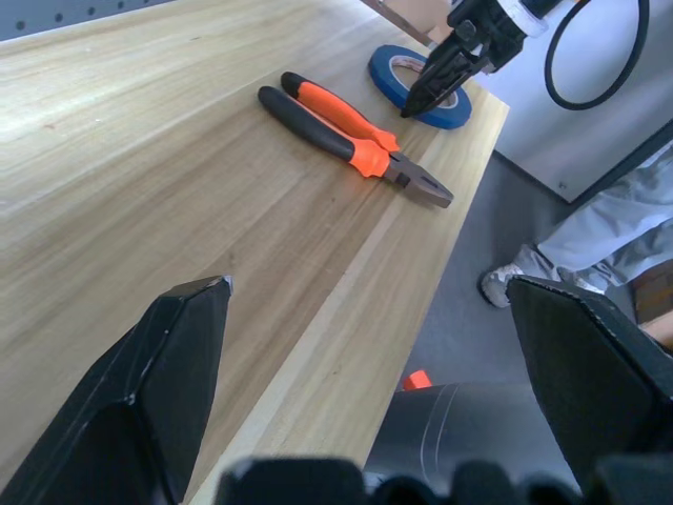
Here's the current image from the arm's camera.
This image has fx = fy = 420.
Input: Which one's further back, pixel <209, 163> or pixel <128, 385>?
Output: Pixel <209, 163>.
Input: Is it the case that pixel <489, 147> is closer to the camera than pixel <29, 130>? True or false?
Output: False.
Input: From the camera's point of view, is pixel <424, 107> more than 80 cm away? True or false?
Output: False.
